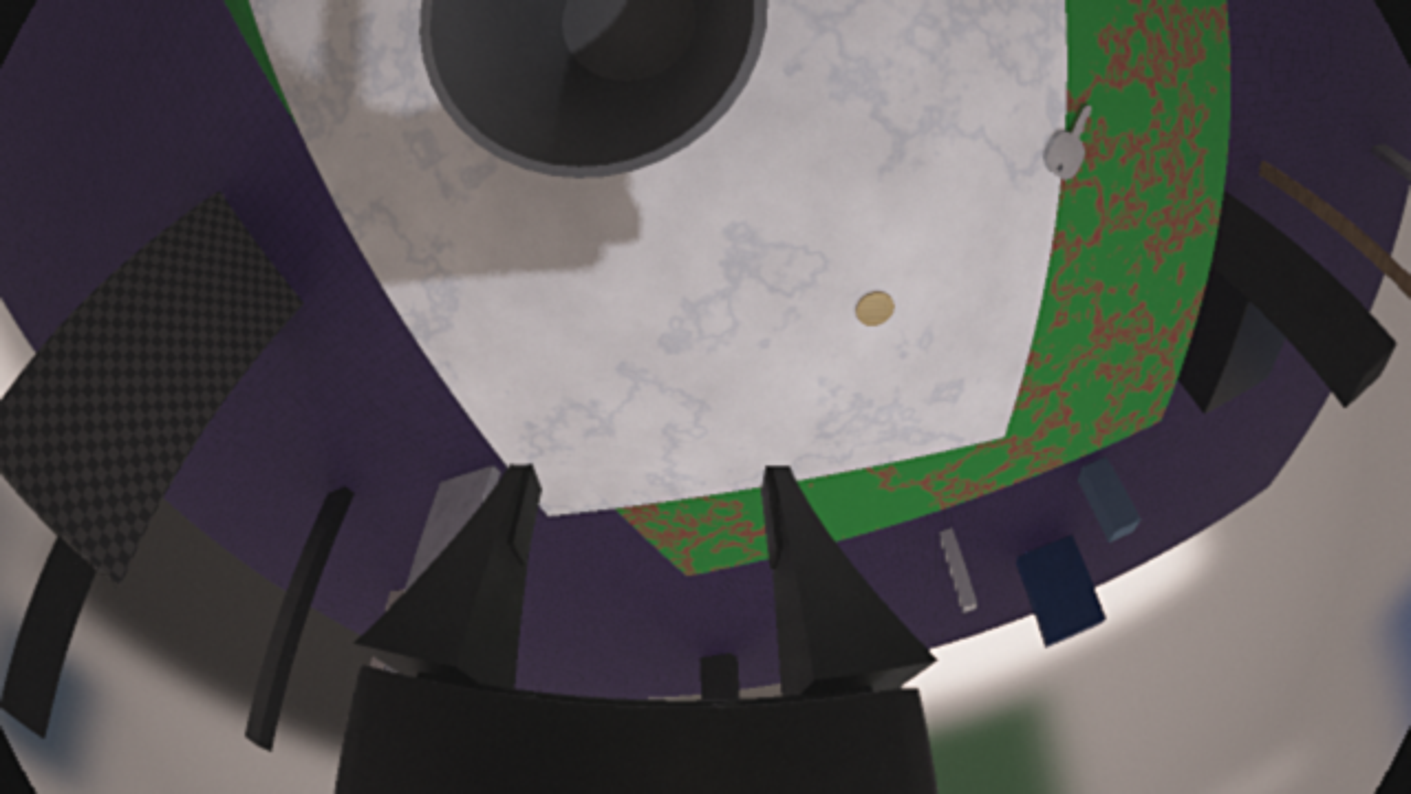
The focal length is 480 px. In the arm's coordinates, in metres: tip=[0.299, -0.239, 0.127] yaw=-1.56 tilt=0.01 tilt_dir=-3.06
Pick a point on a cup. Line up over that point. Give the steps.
Cup: pixel (589, 76)
Spot straight below the gripper: (665, 263)
Gap right in the picture ≈ -0.027 m
Gap up in the picture ≈ 0.090 m
Picture right, in the arm's axes = (cos(yaw), sin(yaw)) = (cos(-1.56), sin(-1.56)) = (0.011, -1.000)
Picture up, in the arm's axes = (-sin(yaw), cos(yaw)) = (1.000, 0.011)
Move = gap right * picture right + gap up * picture up = -0.027 * (0.011, -1.000) + 0.090 * (1.000, 0.011) = (0.090, 0.028) m
New position = tip + move = (0.299, -0.239) + (0.090, 0.028) = (0.389, -0.211) m
Length of the move = sqrt(0.090^2 + 0.028^2) = 0.094 m
Lined up before the move (within 0.02 m)? 0.094 >= 0.02, so no
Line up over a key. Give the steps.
Key: pixel (1068, 148)
Spot straight below the gripper: (665, 263)
Gap right in the picture ≈ 0.195 m
Gap up in the picture ≈ 0.085 m
Picture right, in the arm's axes = (cos(yaw), sin(yaw)) = (cos(-1.56), sin(-1.56)) = (0.011, -1.000)
Picture up, in the arm's axes = (-sin(yaw), cos(yaw)) = (1.000, 0.011)
Move = gap right * picture right + gap up * picture up = 0.195 * (0.011, -1.000) + 0.085 * (1.000, 0.011) = (0.087, -0.194) m
New position = tip + move = (0.299, -0.239) + (0.087, -0.194) = (0.386, -0.433) m
Length of the move = sqrt(0.087^2 + (-0.194)^2) = 0.213 m
Lined up before the move (within 0.02 m)? 0.213 >= 0.02, so no
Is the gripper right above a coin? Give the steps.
Coin: pixel (874, 309)
Spot straight below the gripper: (665, 263)
Gap right in the picture ≈ 0.108 m
Gap up in the picture ≈ -0.021 m
Picture right, in the arm's axes = (cos(yaw), sin(yaw)) = (cos(-1.56), sin(-1.56)) = (0.011, -1.000)
Picture up, in the arm's axes = (-sin(yaw), cos(yaw)) = (1.000, 0.011)
Move = gap right * picture right + gap up * picture up = 0.108 * (0.011, -1.000) + (-0.021) * (1.000, 0.011) = (-0.020, -0.108) m
New position = tip + move = (0.299, -0.239) + (-0.020, -0.108) = (0.279, -0.347) m
Length of the move = sqrt((-0.020)^2 + (-0.108)^2) = 0.110 m
Lined up (within 0.02 m)? 0.110 >= 0.02, so no
